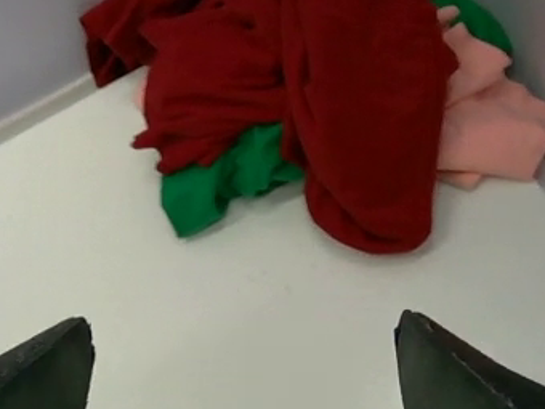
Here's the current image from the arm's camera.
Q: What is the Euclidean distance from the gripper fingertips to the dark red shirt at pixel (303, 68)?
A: 11.8 in
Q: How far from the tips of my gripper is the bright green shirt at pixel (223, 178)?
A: 13.8 in
